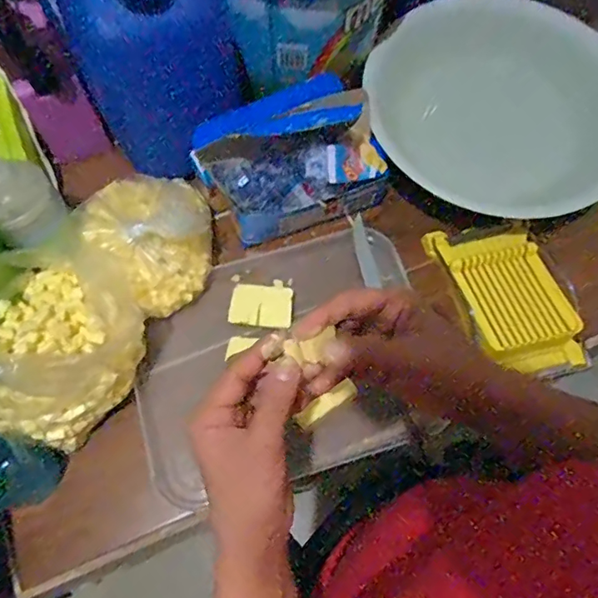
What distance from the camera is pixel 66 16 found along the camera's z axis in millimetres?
509

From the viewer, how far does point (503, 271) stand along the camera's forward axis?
56.0 centimetres

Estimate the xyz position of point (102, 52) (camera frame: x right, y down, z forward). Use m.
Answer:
(-0.209, -0.263, 0.532)

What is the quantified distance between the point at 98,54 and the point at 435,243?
421mm

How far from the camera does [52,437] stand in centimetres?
46.9

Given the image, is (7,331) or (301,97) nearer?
(7,331)

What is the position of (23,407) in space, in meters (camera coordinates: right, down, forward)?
(-0.242, 0.095, 0.440)

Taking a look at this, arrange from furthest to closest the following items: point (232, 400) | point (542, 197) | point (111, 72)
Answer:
point (542, 197) > point (111, 72) > point (232, 400)

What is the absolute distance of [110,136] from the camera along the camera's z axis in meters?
0.58

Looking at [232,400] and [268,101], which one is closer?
[232,400]

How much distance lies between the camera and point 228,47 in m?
0.53

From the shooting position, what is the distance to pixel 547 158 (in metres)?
0.74

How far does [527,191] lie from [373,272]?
377 mm

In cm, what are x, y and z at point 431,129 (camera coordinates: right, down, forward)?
(21.8, -27.8, 81.9)

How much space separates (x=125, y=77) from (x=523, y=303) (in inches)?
19.65

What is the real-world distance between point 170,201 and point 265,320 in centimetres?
16.5

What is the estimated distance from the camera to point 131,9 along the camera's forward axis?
0.51 meters

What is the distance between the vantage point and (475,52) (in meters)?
0.70

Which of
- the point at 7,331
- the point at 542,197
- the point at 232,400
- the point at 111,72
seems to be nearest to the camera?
the point at 232,400

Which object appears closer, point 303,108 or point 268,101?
point 303,108

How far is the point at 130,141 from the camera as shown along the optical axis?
0.58m

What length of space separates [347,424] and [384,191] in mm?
275

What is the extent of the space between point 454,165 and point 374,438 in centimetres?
54.0
